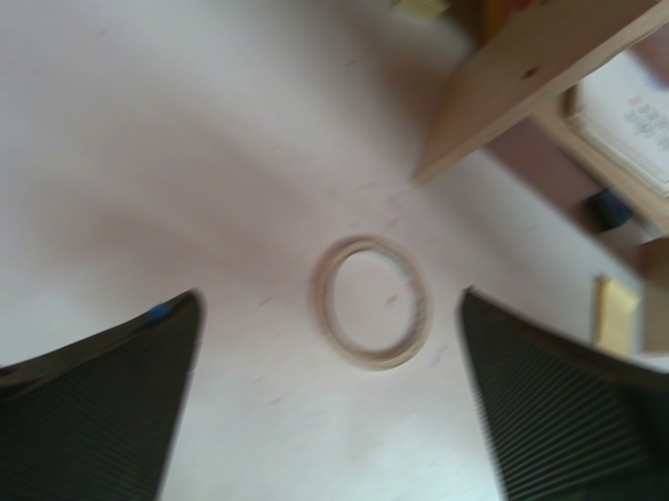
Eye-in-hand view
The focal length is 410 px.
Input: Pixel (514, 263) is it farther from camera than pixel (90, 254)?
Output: yes
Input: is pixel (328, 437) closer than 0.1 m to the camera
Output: no
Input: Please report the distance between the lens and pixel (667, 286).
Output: The estimated depth of pixel (667, 286) from the camera is 0.449 m.
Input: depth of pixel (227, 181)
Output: Relative to the camera, pixel (227, 181) sits at a depth of 0.273 m.
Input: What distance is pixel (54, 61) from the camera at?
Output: The range from the camera to pixel (54, 61) is 0.244 m.
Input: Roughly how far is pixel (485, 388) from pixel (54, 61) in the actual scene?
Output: Going straight from pixel (485, 388) to pixel (54, 61) covers 0.291 m.
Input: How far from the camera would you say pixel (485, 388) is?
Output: Pixel (485, 388) has a depth from the camera of 0.123 m.
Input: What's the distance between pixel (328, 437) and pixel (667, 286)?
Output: distance from pixel (328, 437) to pixel (667, 286) is roughly 0.427 m
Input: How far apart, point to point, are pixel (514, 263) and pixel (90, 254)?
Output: Measured point to point, pixel (514, 263) and pixel (90, 254) are 0.341 m apart.
